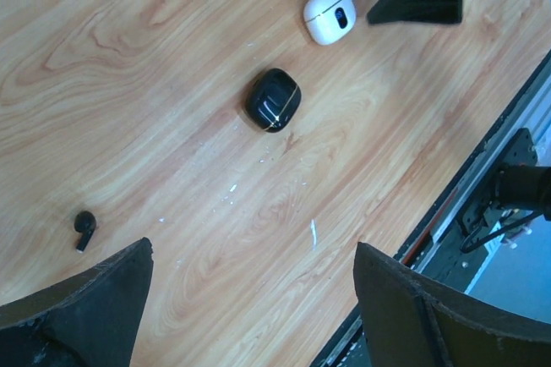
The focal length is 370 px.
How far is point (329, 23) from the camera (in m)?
0.34
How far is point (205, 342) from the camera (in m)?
0.34
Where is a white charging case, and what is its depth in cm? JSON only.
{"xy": [327, 17], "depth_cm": 33.4}
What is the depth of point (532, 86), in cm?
55.9
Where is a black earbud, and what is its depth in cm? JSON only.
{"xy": [86, 223], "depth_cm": 26.8}
